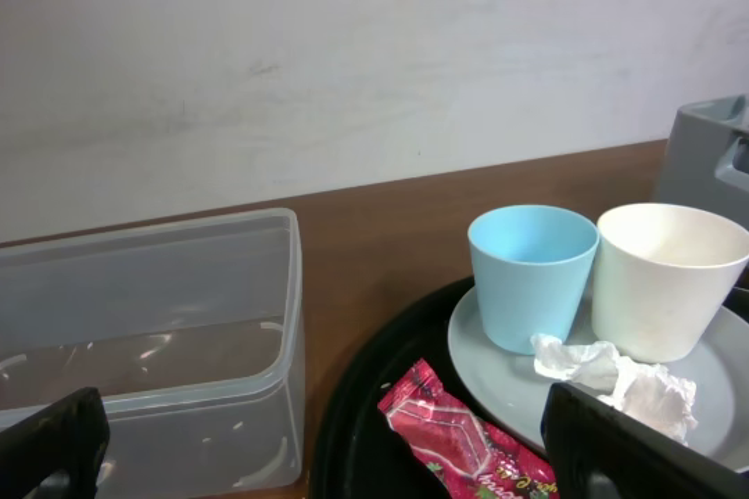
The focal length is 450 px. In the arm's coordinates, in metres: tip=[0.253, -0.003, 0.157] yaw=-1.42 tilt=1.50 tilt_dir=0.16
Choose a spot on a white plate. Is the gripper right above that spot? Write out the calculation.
White plate: at (726, 365)
Spot straight below the gripper: below the picture
Offset right in the picture ~ 0.231 m
Offset up in the picture ~ 0.142 m
Picture right, in the arm's axes = (cos(yaw), sin(yaw)) = (cos(-1.42), sin(-1.42)) = (0.150, -0.989)
Picture up, in the arm's axes = (-sin(yaw), cos(yaw)) = (0.989, 0.150)
Move = offset right * picture right + offset up * picture up = 0.231 * (0.150, -0.989) + 0.142 * (0.989, 0.150) = (0.175, -0.207) m
New position = tip + move = (0.253, -0.003) + (0.175, -0.207) = (0.428, -0.210) m
Distance to move = sqrt(0.175**2 + (-0.207)**2) = 0.271 m
Lined up (within 0.02 m)? 0.271 >= 0.02, so no
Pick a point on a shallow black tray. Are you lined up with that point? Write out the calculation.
Shallow black tray: at (365, 466)
Spot straight below the gripper: below the picture
Offset right in the picture ~ 0.000 m
Offset up in the picture ~ 0.098 m
Picture right, in the arm's axes = (cos(yaw), sin(yaw)) = (cos(-1.42), sin(-1.42)) = (0.150, -0.989)
Picture up, in the arm's axes = (-sin(yaw), cos(yaw)) = (0.989, 0.150)
Move = offset right * picture right + offset up * picture up = 0.000 * (0.150, -0.989) + 0.098 * (0.989, 0.150) = (0.097, 0.015) m
New position = tip + move = (0.253, -0.003) + (0.097, 0.015) = (0.350, 0.012) m
Distance to move = sqrt(0.097**2 + 0.015**2) = 0.098 m
Lined up (within 0.02 m)? 0.098 >= 0.02, so no
